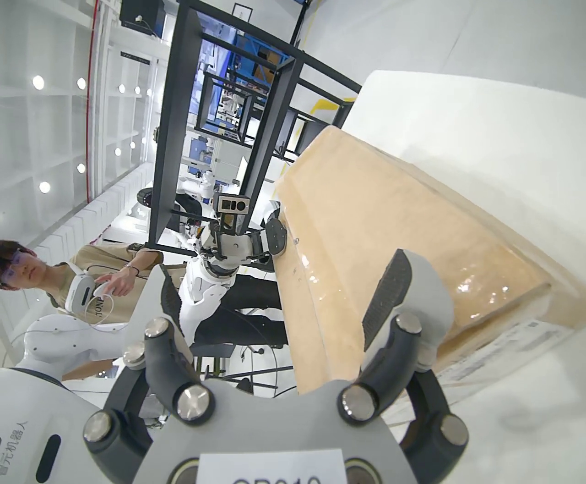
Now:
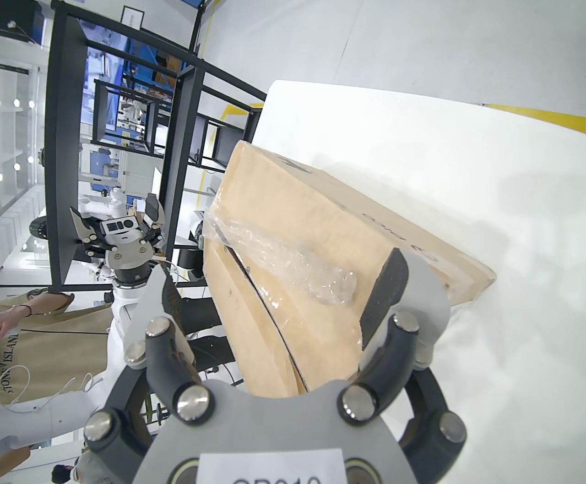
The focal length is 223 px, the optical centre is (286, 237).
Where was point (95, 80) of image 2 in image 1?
[204, 73]
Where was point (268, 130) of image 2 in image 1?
[359, 120]
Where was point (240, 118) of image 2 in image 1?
[329, 112]
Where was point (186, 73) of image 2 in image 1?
[285, 65]
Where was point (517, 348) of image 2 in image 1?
out of view
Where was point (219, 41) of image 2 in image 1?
[318, 36]
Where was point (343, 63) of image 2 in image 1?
[452, 56]
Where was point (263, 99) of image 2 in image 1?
[357, 91]
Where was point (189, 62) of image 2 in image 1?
[290, 53]
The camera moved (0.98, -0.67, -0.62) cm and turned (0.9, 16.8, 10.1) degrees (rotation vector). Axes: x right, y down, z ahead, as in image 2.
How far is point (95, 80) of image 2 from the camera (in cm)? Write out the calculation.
Same point in image 1: (204, 73)
Lens distortion: too large to triangulate
Estimated depth ~ 110.2 cm
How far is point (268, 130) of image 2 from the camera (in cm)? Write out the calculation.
Same point in image 1: (359, 120)
Lens distortion: small
Corrected for the turn = (359, 120) rotated by (-0.9, -16.8, -10.1) degrees = (271, 124)
Disparity in y = 124 - 130 = -6 px, too small to triangulate
Estimated depth ~ 53.0 cm
